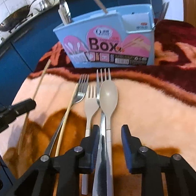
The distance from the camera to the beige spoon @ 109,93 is 0.168 meters.
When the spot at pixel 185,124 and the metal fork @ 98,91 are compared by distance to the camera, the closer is the spot at pixel 185,124.
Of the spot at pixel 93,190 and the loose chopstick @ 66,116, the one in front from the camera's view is the spot at pixel 93,190.
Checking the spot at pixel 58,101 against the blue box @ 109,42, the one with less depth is the blue box @ 109,42.
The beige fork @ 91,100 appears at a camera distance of 0.182 meters.
